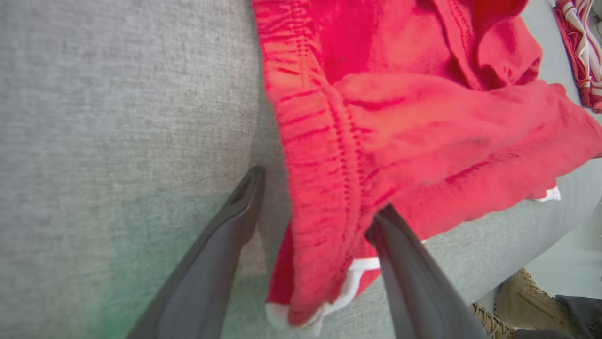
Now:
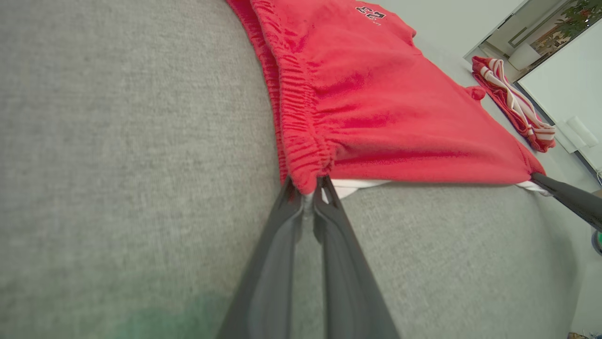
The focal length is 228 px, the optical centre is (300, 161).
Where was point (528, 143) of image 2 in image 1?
[579, 97]
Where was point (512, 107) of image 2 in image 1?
[580, 54]
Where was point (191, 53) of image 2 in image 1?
out of view
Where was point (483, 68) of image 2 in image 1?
[568, 4]
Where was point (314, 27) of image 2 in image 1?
out of view
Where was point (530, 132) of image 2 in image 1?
[587, 84]
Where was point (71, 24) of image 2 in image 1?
out of view
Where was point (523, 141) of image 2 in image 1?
[575, 91]
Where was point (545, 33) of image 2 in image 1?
out of view
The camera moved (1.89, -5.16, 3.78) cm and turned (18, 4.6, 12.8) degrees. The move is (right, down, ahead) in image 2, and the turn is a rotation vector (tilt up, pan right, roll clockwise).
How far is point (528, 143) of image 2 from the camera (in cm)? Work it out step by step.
Same point in image 1: (579, 97)
Lens distortion: too large to triangulate
Depth by eye ~ 34.8 cm
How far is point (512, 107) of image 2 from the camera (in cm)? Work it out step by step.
Same point in image 1: (580, 54)
Lens distortion: too large to triangulate
Depth by eye ~ 36.7 cm
